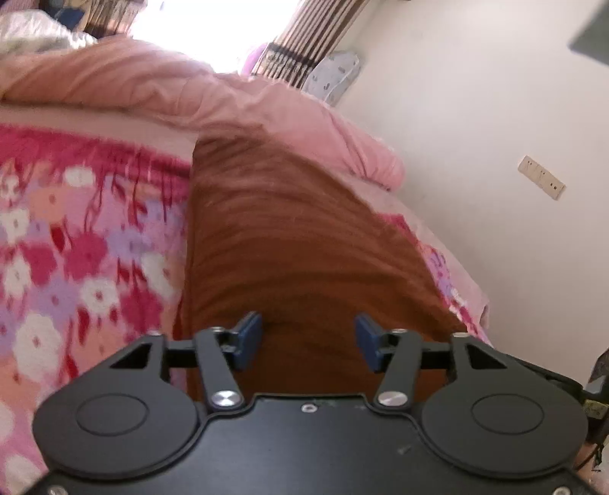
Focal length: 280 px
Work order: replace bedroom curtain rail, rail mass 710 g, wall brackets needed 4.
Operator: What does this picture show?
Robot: A black two-fingered gripper faces a brown cloth item spread on a bed with pink floral bedding, beside a plain white wall.
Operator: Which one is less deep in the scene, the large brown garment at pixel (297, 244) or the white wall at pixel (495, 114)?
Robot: When the large brown garment at pixel (297, 244) and the white wall at pixel (495, 114) are compared by distance to the camera, the closer is the large brown garment.
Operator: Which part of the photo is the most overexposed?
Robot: The bright area at the top, near the striped curtain, is washed out to white.
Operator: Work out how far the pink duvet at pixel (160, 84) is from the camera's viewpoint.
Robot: Measured from the camera, the pink duvet at pixel (160, 84) is 50.9 cm away.
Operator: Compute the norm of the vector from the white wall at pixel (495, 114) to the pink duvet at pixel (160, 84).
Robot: Measured point to point, the white wall at pixel (495, 114) and the pink duvet at pixel (160, 84) are 145.1 cm apart.
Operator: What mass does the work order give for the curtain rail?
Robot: The curtain rail's mass is given as 710 g.
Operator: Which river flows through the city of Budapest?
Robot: The Danube flows through Budapest.
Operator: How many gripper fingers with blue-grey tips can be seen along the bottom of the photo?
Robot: There are two gripper fingers with blue-grey tips.
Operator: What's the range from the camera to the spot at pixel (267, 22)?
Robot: The camera is separated from the spot at pixel (267, 22) by 194.5 cm.
